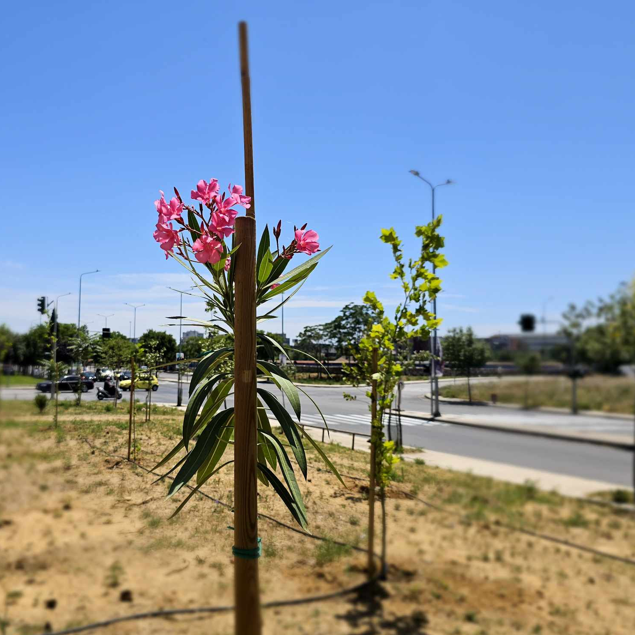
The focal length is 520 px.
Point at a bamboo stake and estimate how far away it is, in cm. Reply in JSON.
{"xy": [372, 467], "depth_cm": 425.1}
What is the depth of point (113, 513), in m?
4.763
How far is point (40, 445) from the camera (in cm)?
464.8
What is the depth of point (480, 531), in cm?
430.2
